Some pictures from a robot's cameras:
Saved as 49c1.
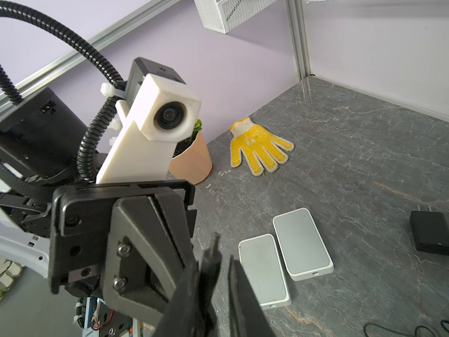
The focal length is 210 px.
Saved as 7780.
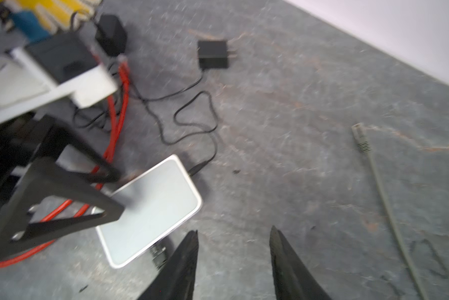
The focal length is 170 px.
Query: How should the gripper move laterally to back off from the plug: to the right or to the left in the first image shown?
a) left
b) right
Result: a)
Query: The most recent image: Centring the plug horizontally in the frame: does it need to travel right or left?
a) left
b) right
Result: b)
